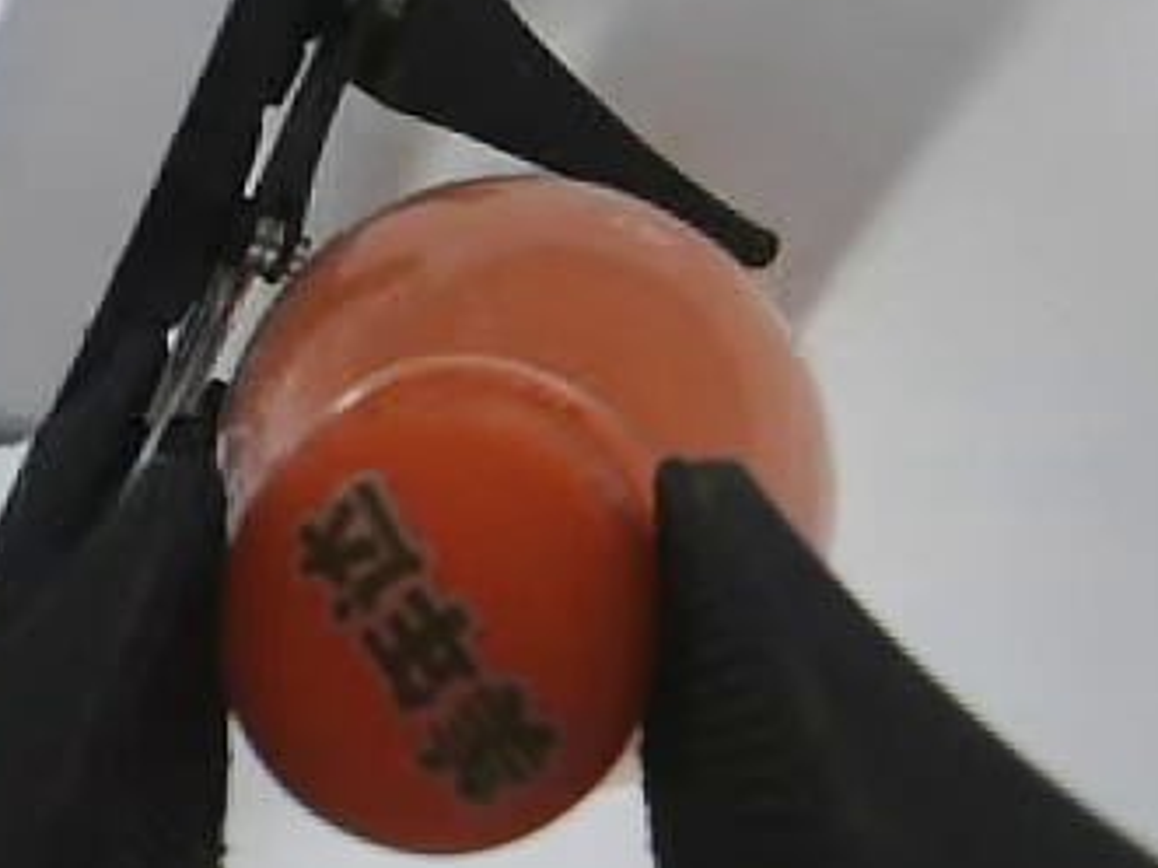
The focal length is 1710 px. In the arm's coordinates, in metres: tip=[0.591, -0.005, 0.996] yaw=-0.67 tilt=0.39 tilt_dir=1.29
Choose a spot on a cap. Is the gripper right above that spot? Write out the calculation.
Cap: pixel (439, 649)
Going straight down, the gripper lands at: (445, 596)
Gap right in the image ~ 0.002 m
Gap up in the image ~ 0.001 m
Image right, in the arm's axes = (cos(yaw), sin(yaw)) = (cos(-0.67), sin(-0.67)) = (0.784, -0.621)
Image up, in the arm's axes = (-sin(yaw), cos(yaw)) = (0.621, 0.784)
Move = gap right * image right + gap up * image up = 0.002 * (0.784, -0.621) + 0.001 * (0.621, 0.784) = (0.002, 0.000) m
New position = tip + move = (0.591, -0.005) + (0.002, 0.000) = (0.593, -0.005) m
Distance to move = sqrt(0.002**2 + 0.000**2) = 0.002 m
Lined up (within 0.02 m)? 0.002 < 0.02, so yes
